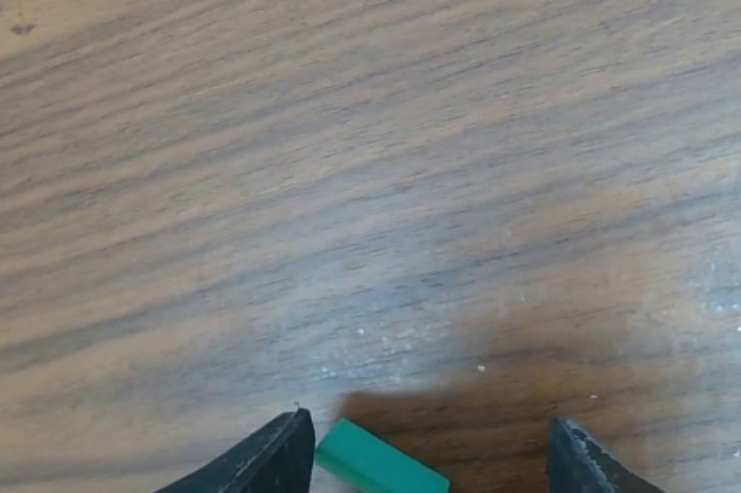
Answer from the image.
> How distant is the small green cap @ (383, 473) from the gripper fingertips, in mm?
13mm
